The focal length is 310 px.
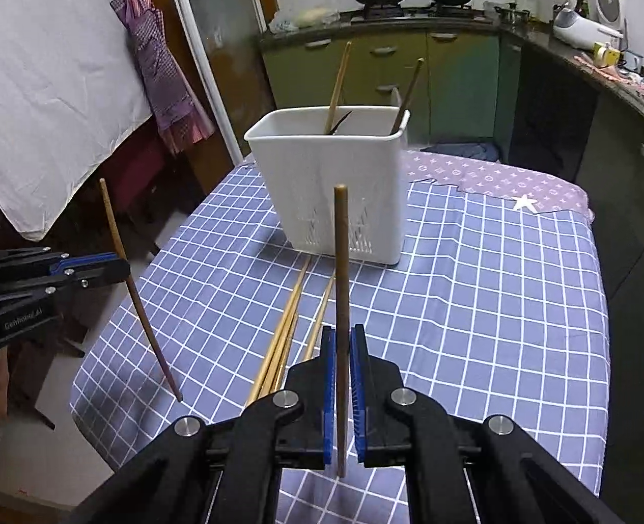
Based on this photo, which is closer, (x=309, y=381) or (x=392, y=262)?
(x=309, y=381)

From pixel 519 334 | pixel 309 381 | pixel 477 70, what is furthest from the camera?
pixel 477 70

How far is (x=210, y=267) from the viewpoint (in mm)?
398

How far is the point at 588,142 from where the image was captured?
2.132ft

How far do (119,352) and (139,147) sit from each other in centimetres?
123.9

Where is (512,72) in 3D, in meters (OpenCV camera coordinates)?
(0.899, -0.913, 1.094)

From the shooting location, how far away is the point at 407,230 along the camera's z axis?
372mm

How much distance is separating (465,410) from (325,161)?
0.799 ft

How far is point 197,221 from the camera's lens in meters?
0.47

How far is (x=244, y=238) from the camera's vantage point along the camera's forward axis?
42.0 cm

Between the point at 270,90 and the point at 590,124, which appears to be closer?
the point at 590,124

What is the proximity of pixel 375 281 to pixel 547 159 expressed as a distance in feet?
3.76

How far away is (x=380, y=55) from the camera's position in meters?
1.35

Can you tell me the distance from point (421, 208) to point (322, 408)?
351 millimetres

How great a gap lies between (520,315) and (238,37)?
5.361 feet

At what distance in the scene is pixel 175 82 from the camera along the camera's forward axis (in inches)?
39.69

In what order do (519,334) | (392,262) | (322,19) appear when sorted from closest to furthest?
(519,334), (392,262), (322,19)

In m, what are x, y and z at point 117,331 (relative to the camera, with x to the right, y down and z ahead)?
(-0.282, 0.094, 0.358)

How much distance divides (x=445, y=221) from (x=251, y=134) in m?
0.25

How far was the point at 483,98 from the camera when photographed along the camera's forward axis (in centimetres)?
142.4

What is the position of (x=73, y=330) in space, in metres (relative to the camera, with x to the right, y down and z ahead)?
(-1.374, 0.371, 1.290)

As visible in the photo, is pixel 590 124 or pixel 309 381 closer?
pixel 309 381

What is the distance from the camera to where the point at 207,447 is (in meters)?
0.07
